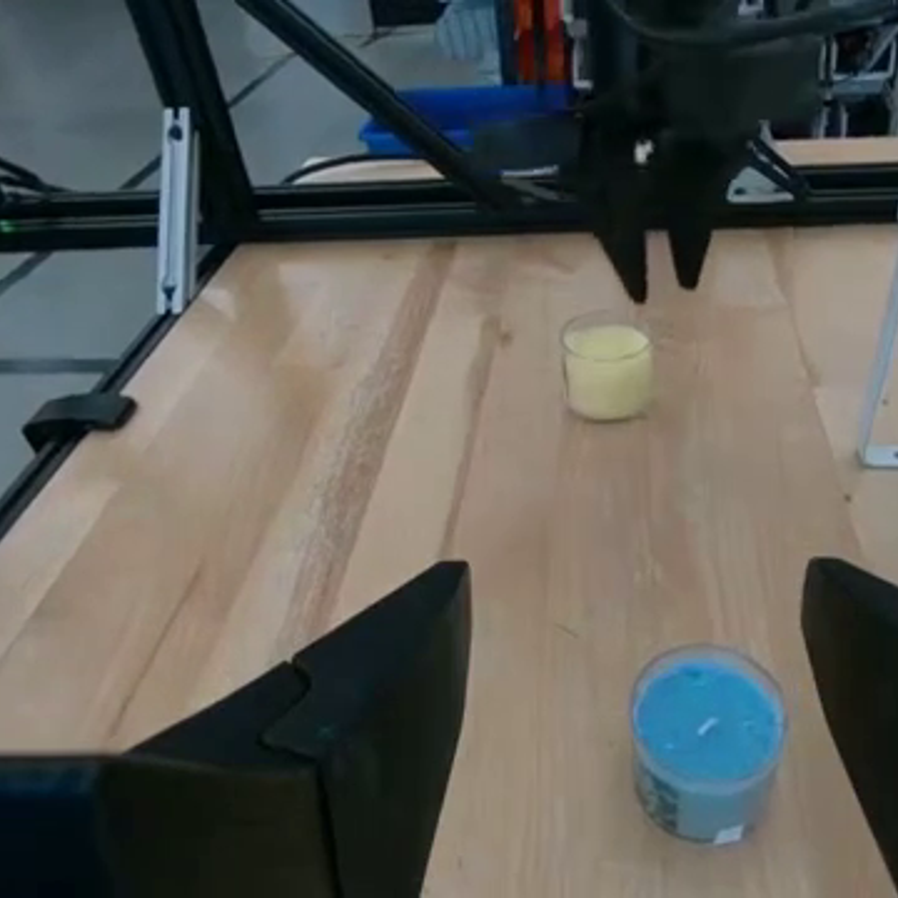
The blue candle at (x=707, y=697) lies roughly 178 mm from the fingertips.
